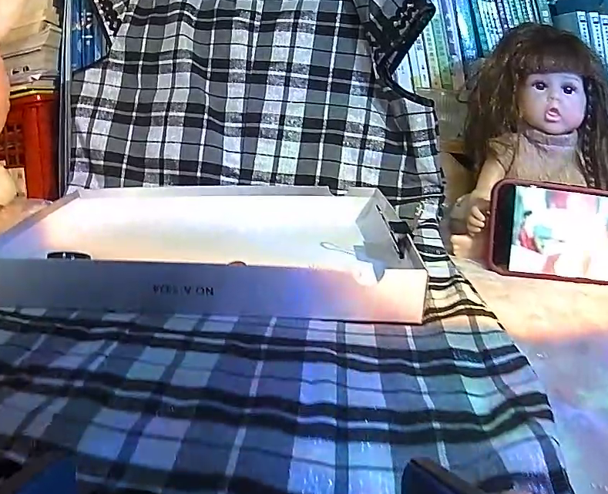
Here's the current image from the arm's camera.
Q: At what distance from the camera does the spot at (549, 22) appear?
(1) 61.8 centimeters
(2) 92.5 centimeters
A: 1
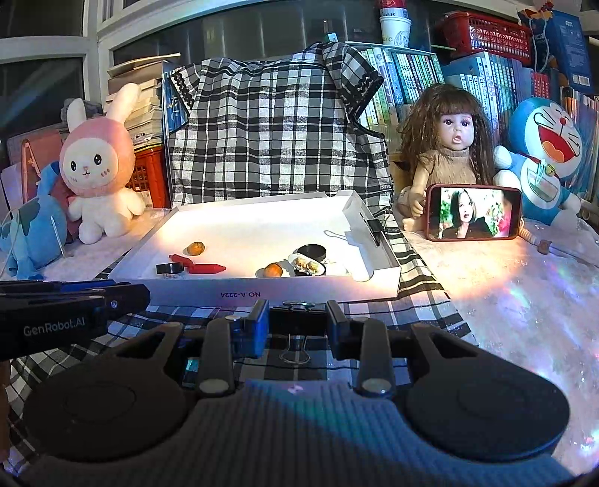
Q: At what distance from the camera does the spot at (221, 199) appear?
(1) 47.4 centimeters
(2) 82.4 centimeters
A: 1
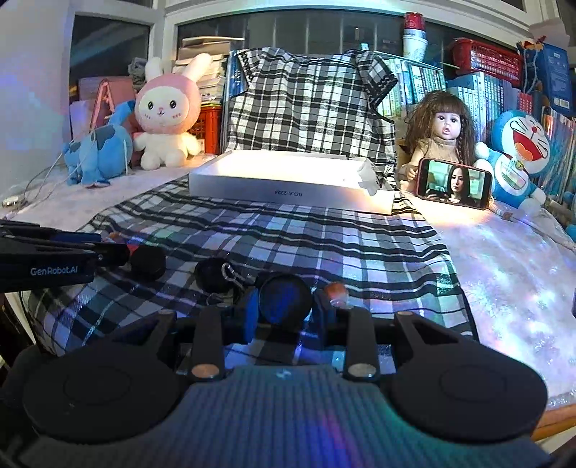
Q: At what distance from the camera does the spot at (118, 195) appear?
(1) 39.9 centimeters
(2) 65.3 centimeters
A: 1
